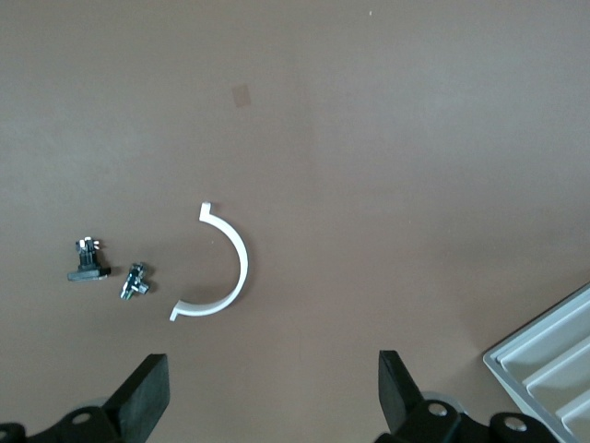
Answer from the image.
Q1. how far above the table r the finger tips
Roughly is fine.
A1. I'd estimate 39 centimeters.

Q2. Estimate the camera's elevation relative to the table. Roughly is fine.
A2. The camera is at 54 centimeters.

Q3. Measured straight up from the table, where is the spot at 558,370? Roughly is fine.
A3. It's 9 centimeters up.

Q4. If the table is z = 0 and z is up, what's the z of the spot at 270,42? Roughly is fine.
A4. It's 0 centimeters up.

